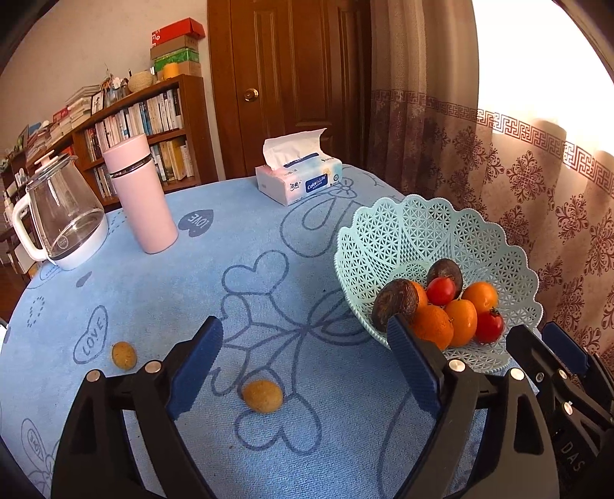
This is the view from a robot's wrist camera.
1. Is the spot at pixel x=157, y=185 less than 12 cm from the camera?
no
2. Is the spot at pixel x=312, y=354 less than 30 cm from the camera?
yes
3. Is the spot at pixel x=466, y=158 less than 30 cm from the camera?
no
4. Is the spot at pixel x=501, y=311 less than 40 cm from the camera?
yes
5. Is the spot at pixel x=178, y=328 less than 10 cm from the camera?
no
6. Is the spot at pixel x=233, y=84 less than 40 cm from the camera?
no
